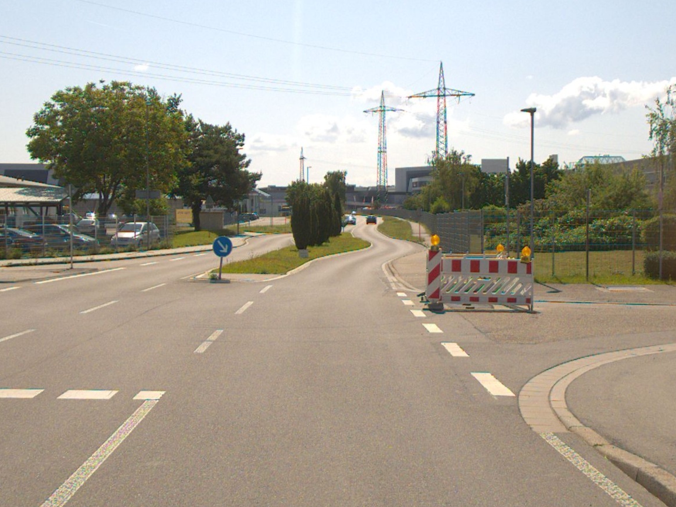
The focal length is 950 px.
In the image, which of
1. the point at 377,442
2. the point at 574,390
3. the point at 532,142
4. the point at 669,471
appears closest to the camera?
the point at 669,471

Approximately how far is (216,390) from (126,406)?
1.21m

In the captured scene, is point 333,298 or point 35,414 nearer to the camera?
point 35,414

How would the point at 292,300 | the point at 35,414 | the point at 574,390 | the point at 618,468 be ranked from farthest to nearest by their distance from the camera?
1. the point at 292,300
2. the point at 574,390
3. the point at 35,414
4. the point at 618,468

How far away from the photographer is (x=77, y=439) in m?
7.08

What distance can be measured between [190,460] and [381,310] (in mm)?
12640

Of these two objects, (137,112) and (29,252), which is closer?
(29,252)

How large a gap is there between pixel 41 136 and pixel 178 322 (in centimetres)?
5354

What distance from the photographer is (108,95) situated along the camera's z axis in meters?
66.5

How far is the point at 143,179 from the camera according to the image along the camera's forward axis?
6920 cm

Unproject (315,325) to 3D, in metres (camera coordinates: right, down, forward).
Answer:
(-0.39, 1.15, 15.90)

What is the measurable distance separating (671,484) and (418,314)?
12850mm

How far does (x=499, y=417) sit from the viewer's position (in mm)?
8156

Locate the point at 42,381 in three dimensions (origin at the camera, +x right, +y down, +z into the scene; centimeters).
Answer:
(-304, 126, 974)

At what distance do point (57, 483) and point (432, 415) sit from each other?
3.46 metres

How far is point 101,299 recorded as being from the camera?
2104 cm

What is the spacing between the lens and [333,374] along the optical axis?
34.9 feet

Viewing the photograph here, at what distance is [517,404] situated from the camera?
8984 mm

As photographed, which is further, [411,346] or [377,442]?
[411,346]

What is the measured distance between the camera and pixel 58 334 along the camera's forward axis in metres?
14.3

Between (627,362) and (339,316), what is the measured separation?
6654 millimetres

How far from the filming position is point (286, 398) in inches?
356

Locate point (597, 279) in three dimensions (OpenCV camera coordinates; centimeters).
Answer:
(770, 72, 2811)
